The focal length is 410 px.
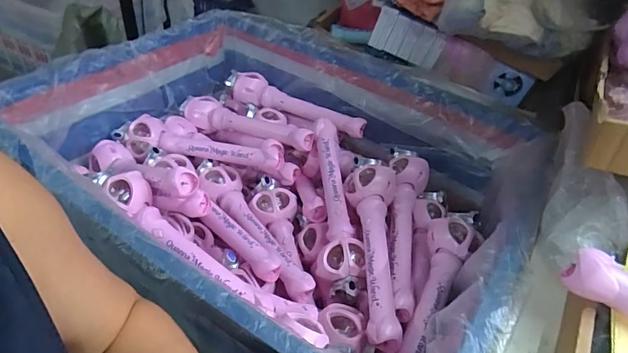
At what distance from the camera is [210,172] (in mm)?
790

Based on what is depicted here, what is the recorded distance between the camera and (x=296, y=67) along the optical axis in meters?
0.94

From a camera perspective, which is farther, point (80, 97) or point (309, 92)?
point (309, 92)

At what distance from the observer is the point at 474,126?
781 millimetres

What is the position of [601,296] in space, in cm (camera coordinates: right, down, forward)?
(27.9, 11.8, 41.3)

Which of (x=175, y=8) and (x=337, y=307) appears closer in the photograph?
(x=337, y=307)

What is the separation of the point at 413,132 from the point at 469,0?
25.4 centimetres

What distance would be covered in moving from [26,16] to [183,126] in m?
1.15

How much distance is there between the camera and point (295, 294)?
663 mm

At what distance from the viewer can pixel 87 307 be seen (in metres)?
0.28

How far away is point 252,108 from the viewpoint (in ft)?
3.10

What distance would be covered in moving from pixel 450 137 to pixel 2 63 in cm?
213.5

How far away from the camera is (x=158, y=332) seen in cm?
33.8

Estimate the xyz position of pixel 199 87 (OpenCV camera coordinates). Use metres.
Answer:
(-0.278, -0.214, 0.970)

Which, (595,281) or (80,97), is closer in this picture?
(595,281)

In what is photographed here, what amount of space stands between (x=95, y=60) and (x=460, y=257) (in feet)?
2.44

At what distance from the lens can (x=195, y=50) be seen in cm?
90.4

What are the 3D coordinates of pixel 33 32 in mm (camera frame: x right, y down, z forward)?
(-1098, -560, 1538)

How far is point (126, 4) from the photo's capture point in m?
1.20

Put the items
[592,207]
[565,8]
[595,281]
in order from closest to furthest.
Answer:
[595,281]
[592,207]
[565,8]

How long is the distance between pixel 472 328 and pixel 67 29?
1.41 m

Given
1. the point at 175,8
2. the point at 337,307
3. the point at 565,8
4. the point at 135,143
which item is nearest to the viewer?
the point at 337,307

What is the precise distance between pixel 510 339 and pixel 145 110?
78.5 cm
